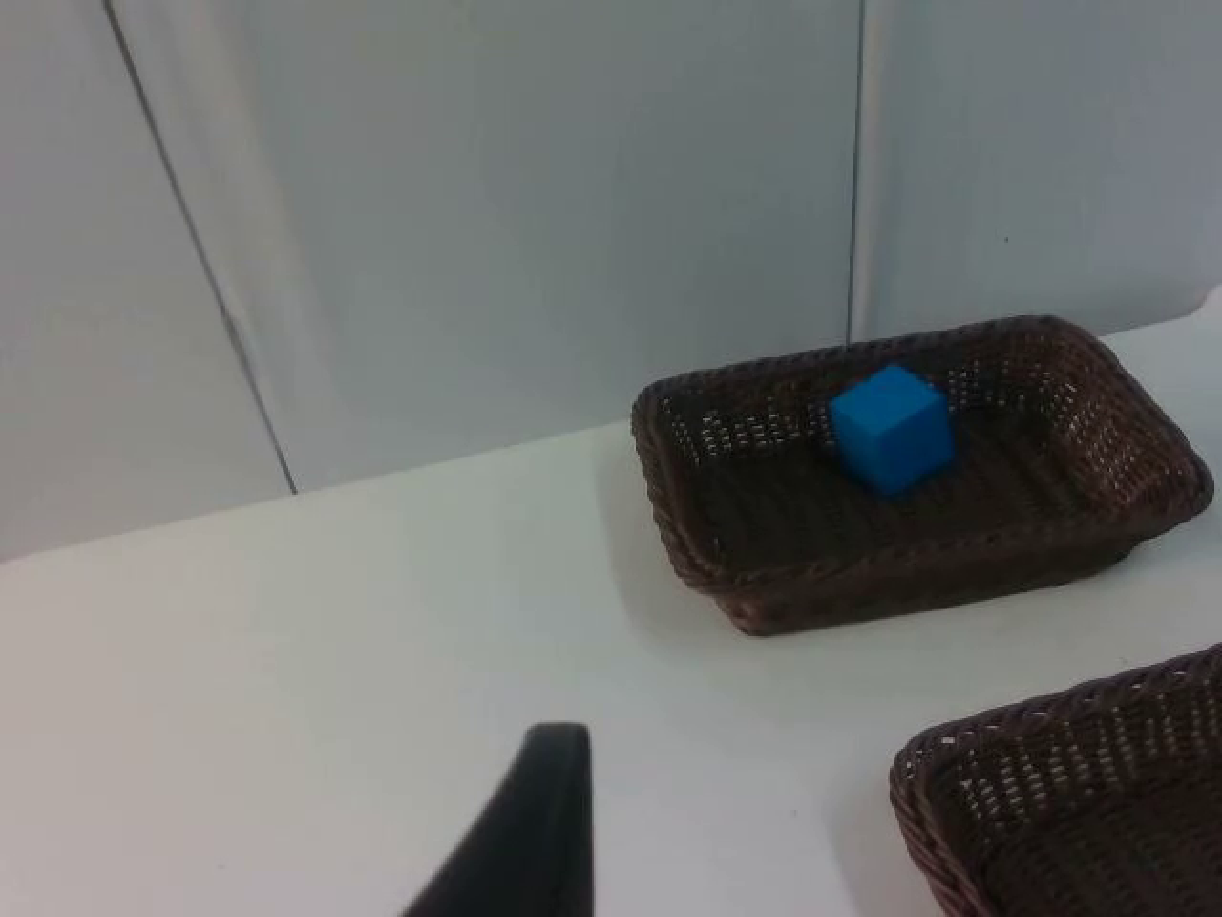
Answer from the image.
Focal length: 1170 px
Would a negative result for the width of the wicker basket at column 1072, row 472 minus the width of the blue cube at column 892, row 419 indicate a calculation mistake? yes
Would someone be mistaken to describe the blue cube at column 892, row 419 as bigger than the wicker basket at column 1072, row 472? yes
